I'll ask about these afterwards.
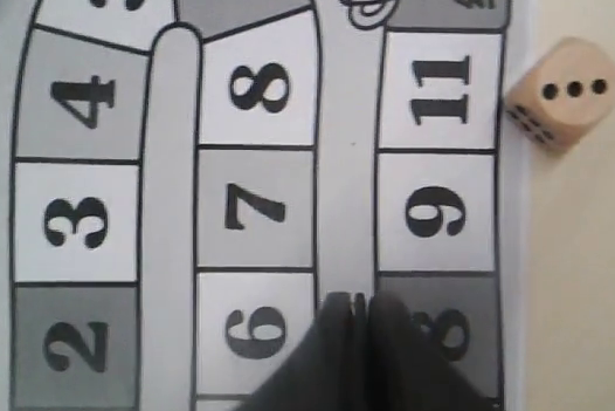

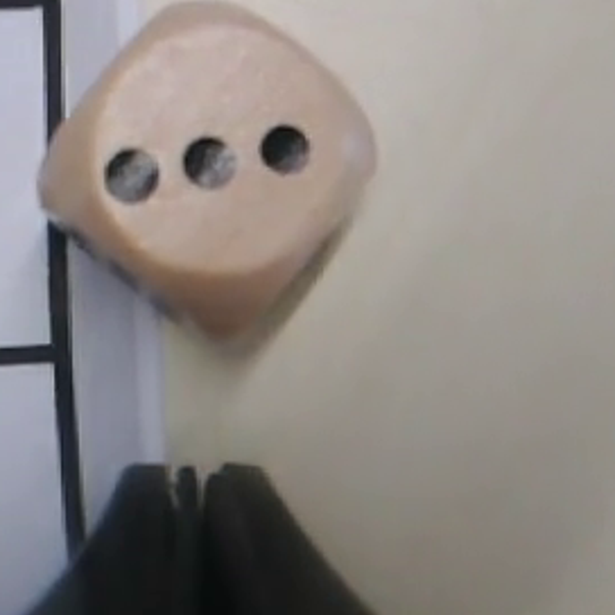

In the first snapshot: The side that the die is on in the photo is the right.
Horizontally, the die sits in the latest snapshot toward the left.
